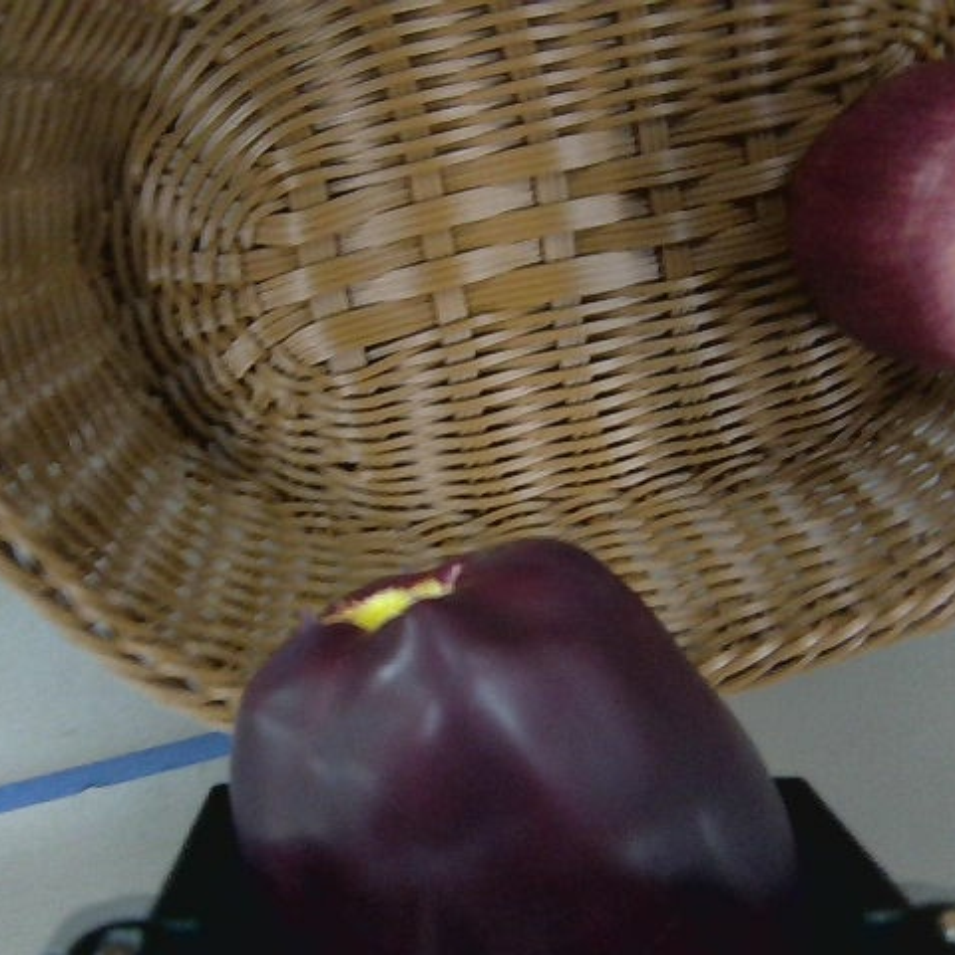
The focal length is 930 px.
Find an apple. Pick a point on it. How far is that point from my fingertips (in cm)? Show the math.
Where the fingertips would meet: pixel (503, 810), depth ~ 16.0 cm
Apple: pixel (930, 193), depth ~ 21.1 cm
Forward = object depth - fingertip depth = 21.1 - 16.0 = 5.1 cm
Right of the fingertips ~ 10.1 cm
Down from the fingertips ~ -12.2 cm
Total distance = sqrt(forward**2 + right**2 + down**2) = sqrt(5.1**2 + 10.1**2 + (-12.2)**2) = 16.6 cm
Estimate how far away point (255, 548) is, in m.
0.264
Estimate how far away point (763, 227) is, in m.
0.272
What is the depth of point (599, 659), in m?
0.145
